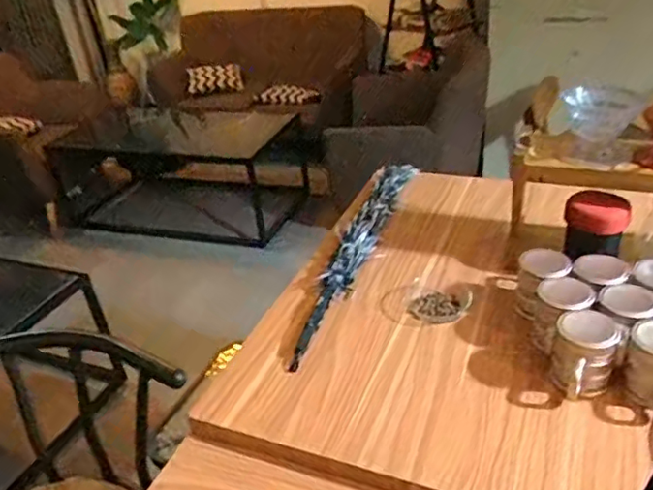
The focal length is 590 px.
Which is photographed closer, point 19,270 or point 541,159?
point 541,159

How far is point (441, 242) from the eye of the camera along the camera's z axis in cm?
114.6

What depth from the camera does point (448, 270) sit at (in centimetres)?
98.3

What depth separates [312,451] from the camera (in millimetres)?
726

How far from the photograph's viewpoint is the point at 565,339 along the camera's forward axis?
722 mm

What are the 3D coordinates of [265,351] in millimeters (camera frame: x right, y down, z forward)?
(-92, 162, 896)

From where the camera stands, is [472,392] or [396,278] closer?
[472,392]

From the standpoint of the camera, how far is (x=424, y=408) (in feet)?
2.521

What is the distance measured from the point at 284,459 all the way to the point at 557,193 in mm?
787

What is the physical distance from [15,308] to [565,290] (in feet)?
6.318

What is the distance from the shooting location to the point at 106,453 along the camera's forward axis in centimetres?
105.5

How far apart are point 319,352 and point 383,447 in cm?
19.0

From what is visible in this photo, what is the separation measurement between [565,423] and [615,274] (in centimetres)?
22.7

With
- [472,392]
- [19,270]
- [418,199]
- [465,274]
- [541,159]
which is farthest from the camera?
[19,270]

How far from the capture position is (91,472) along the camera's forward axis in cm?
104.4

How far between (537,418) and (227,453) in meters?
0.396

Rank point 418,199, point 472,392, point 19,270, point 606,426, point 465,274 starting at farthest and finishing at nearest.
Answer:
point 19,270, point 418,199, point 465,274, point 472,392, point 606,426

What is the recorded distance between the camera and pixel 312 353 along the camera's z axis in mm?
859

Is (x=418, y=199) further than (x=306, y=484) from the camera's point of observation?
Yes

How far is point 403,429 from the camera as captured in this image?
74.3cm

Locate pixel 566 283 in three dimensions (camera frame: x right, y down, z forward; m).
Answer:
(0.325, 0.052, 0.797)

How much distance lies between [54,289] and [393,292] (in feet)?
5.174

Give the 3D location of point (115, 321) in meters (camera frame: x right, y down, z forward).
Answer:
(-0.909, 0.332, 2.536)
